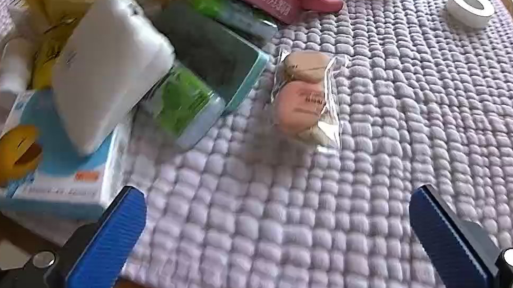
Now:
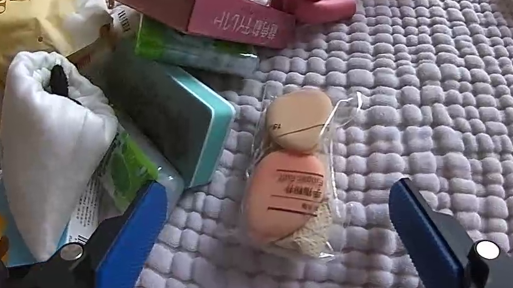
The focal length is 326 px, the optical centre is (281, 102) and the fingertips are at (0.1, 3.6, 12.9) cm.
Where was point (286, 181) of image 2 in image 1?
[305, 95]
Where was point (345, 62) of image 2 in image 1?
[334, 39]
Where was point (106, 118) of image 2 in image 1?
[171, 50]
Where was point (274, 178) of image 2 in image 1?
[297, 93]
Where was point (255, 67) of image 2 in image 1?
[273, 34]
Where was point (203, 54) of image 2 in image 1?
[242, 18]
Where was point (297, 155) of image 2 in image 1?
[310, 82]
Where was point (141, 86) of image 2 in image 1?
[194, 33]
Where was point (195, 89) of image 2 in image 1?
[241, 38]
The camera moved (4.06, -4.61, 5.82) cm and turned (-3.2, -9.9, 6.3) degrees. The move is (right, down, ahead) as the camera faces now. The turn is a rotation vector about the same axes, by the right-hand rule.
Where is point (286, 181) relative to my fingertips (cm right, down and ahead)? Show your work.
Same point in image 1: (305, 95)
Lens distortion: small
Without the rotation = (305, 95) rotated by (3.2, 9.9, -6.3) degrees = (361, 70)
Parallax in y = 70 - 181 = -111 px
Pixels from centre = 70 - 102 = -32 px
Depth = (focal length · move down - pixels from centre · move ahead) / parallax = (326 · (-4.61) - (-32) · 5.82) / (-111) = (-1502.86 - (-186.24)) / (-111) = -1316.62 / (-111) = 11.9 cm
Right of the camera = (x - centre x) · depth / focal length = (286 - 281) · 11.9 / 326 = 0.2 cm
Down from the camera = (y - centre y) · depth / focal length = (181 - 102) · 11.9 / 326 = 2.9 cm
Offset = (right, down, depth) - fingertips = (0.2, 2.9, 11.9) - (0.1, 3.6, 12.9) = (0.1, -0.7, -1.0) cm
If I closed now, would that point be between the fingertips? yes
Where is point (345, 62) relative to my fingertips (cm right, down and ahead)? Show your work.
Same point in image 1: (334, 39)
Lens distortion: small
Without the rotation = (334, 39) rotated by (3.2, 9.9, -6.3) degrees = (386, 8)
Parallax in y = 8 - 62 = -54 px
Pixels from centre = 8 - 102 = -94 px
Depth = (focal length · move down - pixels from centre · move ahead) / parallax = (326 · (-4.61) - (-94) · 5.82) / (-54) = (-1502.86 - (-547.08)) / (-54) = -955.78 / (-54) = 17.7 cm
Right of the camera = (x - centre x) · depth / focal length = (345 - 281) · 17.7 / 326 = 3.5 cm
Down from the camera = (y - centre y) · depth / focal length = (62 - 102) · 17.7 / 326 = -2.2 cm
Offset = (right, down, depth) - fingertips = (3.5, -2.2, 17.7) - (0.1, 3.6, 12.9) = (3.4, -5.8, 4.8) cm
If I closed now, would that point be between the fingertips? no
